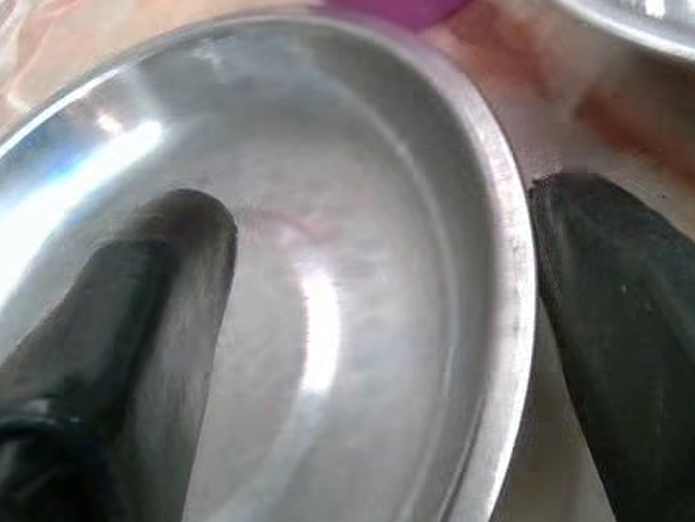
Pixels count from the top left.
In camera coordinates, pixel (480, 49) has a depth of 6.8 inches.
Measured from the camera, pixel (585, 250) is 3.1 inches away.
Comparing pixel (627, 236) with pixel (502, 47), the object at greater depth is pixel (502, 47).
The camera sees pixel (384, 208) at a depth of 5.8 inches.
